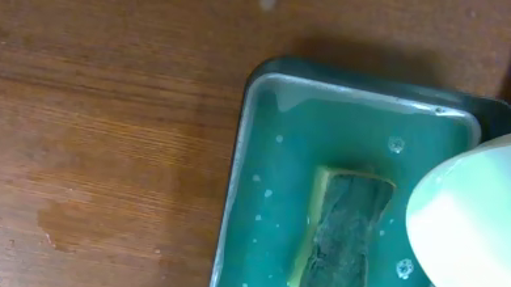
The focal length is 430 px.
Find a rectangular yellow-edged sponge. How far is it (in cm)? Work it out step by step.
Pixel: (346, 233)
Edge pixels: (307, 225), (370, 243)
Span in pixels = sqrt((370 - 307)**2 + (243 - 225)**2) = 66 px
Actual span ~ 4.6 cm
Depth = focal length * actual span / span in pixels = 430 * 4.6 / 66 = 30.0 cm
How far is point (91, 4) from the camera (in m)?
0.292
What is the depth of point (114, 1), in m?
0.293
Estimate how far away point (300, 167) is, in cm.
30.7
